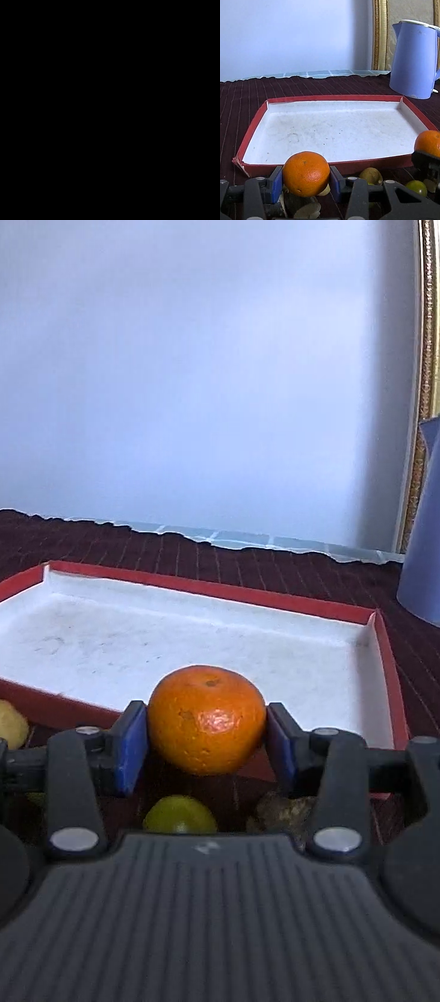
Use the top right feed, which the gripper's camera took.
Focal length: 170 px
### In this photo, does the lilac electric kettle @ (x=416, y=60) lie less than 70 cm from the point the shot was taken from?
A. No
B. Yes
B. Yes

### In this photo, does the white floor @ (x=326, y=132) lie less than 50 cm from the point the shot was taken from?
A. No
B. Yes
B. Yes

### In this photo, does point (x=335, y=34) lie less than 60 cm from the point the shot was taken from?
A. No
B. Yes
A. No

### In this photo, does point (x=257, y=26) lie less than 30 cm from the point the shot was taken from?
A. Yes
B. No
B. No

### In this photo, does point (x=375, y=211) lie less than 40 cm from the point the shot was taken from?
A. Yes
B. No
A. Yes

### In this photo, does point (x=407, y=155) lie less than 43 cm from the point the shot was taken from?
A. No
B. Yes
B. Yes

